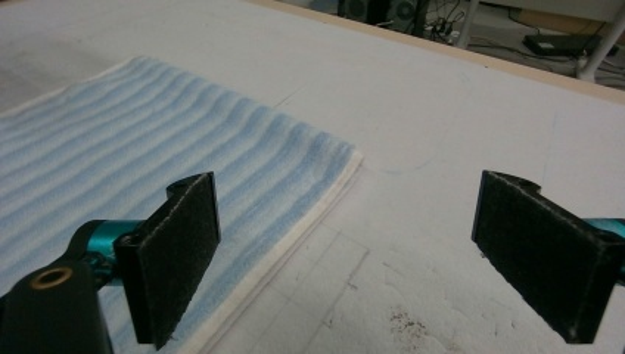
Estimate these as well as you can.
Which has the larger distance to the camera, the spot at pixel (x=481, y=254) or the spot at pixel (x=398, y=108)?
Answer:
spot at pixel (x=398, y=108)
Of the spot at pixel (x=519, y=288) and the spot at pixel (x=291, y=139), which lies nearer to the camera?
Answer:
spot at pixel (x=519, y=288)
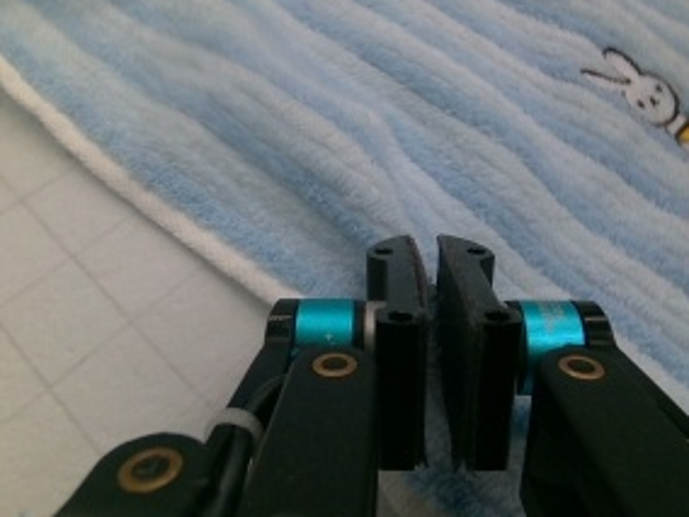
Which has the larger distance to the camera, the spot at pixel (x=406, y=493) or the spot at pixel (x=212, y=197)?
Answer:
spot at pixel (x=212, y=197)
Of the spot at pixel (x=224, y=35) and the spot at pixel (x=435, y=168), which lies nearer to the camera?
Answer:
spot at pixel (x=435, y=168)
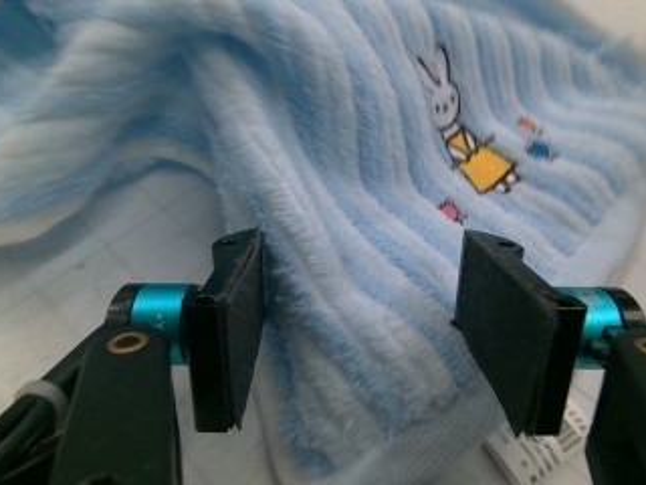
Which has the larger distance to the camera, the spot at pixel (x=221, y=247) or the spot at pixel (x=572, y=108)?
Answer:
spot at pixel (x=572, y=108)
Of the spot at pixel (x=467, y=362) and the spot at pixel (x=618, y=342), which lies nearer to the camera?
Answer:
spot at pixel (x=618, y=342)
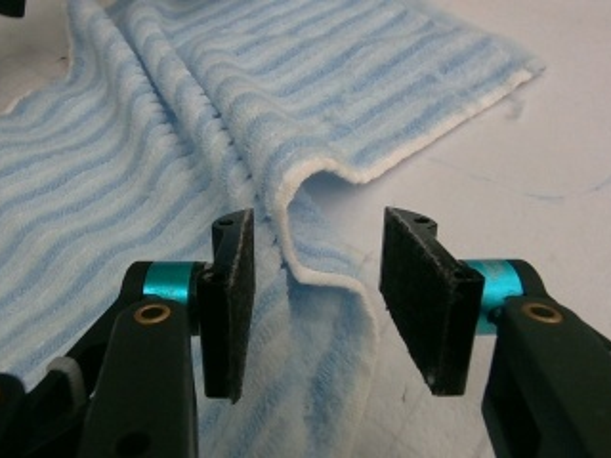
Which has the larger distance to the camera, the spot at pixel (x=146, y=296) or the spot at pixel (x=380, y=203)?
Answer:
spot at pixel (x=380, y=203)
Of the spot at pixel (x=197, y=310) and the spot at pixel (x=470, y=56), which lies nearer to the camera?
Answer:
spot at pixel (x=197, y=310)
